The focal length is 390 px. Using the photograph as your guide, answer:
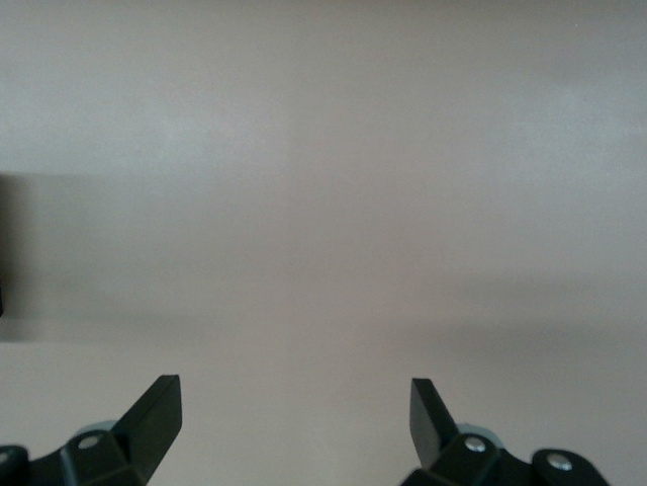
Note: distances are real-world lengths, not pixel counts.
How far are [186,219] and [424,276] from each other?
0.344 m

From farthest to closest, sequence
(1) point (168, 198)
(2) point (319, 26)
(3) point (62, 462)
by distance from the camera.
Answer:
(1) point (168, 198)
(2) point (319, 26)
(3) point (62, 462)

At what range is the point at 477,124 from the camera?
0.513m

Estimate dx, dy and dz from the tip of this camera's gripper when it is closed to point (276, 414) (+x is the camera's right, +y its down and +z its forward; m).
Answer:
(-0.064, 0.196, 0.423)

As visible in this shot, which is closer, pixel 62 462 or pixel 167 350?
pixel 62 462

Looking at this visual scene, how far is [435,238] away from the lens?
53.7 cm

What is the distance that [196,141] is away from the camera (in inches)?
21.14

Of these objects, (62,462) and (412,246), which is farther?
(412,246)

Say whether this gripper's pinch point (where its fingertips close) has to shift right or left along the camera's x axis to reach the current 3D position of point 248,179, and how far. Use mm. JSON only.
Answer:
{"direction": "left", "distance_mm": 97}

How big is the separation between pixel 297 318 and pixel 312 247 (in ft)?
0.346

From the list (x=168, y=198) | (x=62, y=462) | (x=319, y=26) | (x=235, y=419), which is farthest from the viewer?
(x=235, y=419)

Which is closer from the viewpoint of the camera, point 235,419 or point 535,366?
point 535,366

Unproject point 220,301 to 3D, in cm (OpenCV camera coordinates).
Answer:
(-15.2, 8.2, 56.7)

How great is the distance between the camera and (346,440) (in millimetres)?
586

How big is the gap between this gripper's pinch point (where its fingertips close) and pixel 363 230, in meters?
0.390

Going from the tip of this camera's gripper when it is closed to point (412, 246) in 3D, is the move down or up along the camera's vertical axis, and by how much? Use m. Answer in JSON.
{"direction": "up", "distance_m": 0.057}

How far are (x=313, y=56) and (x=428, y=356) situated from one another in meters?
0.443

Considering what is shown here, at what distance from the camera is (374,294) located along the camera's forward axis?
552 mm

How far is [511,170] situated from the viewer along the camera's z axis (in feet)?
1.702

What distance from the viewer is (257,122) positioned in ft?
1.735

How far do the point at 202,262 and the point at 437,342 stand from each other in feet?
1.162

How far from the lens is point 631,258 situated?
52.6 cm

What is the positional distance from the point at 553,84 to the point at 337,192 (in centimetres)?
31.2

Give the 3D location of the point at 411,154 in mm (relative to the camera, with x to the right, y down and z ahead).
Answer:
(115, -121, 523)

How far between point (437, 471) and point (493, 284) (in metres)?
0.492

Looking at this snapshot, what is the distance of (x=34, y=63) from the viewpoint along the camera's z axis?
0.535 m

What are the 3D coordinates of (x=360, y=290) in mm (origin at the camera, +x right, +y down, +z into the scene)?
(48, 64, 553)
